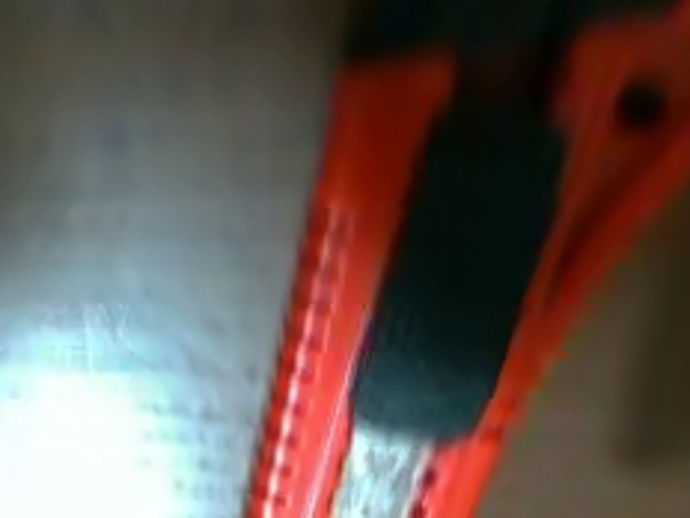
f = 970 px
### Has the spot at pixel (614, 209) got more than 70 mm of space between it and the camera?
yep

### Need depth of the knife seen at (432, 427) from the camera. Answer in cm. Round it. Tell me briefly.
In this image, the depth of the knife seen at (432, 427) is roughly 10 cm.

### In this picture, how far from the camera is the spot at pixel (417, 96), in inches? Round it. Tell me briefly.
From the viewpoint of this photo, the spot at pixel (417, 96) is 4 in away.

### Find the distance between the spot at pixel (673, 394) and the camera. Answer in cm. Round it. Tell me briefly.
The spot at pixel (673, 394) has a depth from the camera of 12 cm.

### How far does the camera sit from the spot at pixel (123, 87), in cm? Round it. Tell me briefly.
Seen from the camera, the spot at pixel (123, 87) lies at a depth of 10 cm.

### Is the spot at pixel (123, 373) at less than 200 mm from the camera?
yep

